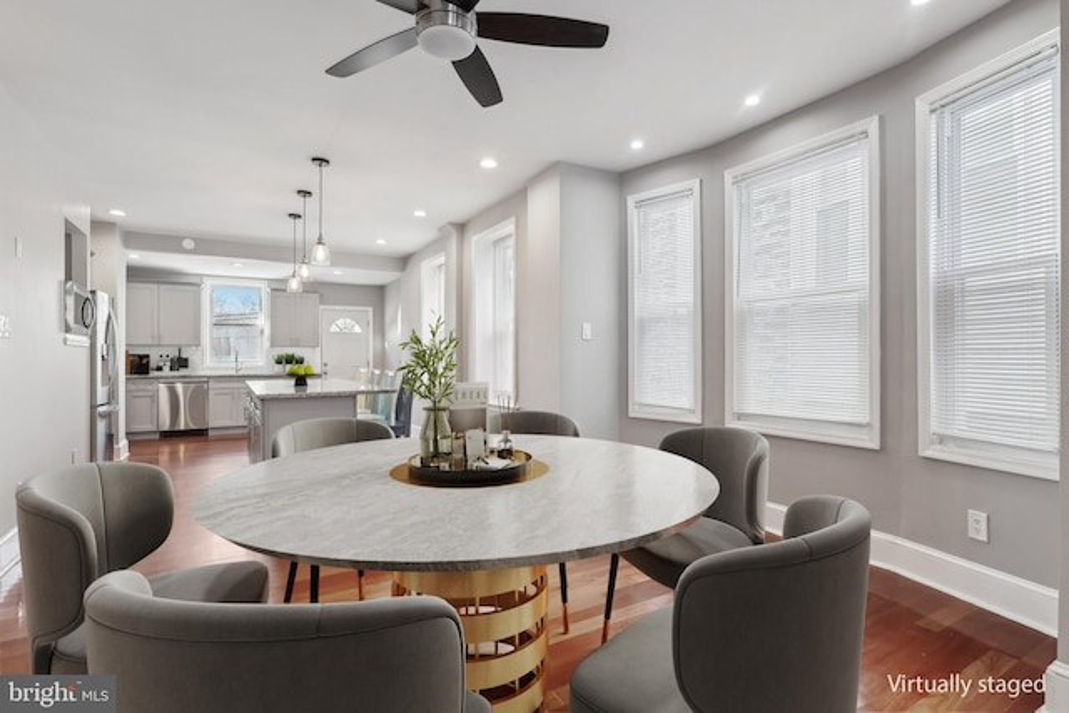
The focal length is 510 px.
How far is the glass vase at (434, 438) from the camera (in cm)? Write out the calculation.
Endpoints: (434, 406), (436, 463)
Real span ~ 18.5 cm
Span in pixels = sqrt((436 - 434)**2 + (463 - 406)**2) = 57 px
Distance from the camera = focal length * real span / span in pixels = 510 * 18.5 / 57 = 165.5 cm
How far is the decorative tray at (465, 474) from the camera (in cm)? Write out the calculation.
Endpoints: (407, 472), (529, 467)
Real span ~ 35.7 cm
Span in pixels = sqrt((529 - 407)**2 + (472 - 467)**2) = 122 px
Distance from the camera = focal length * real span / span in pixels = 510 * 35.7 / 122 = 149.2 cm
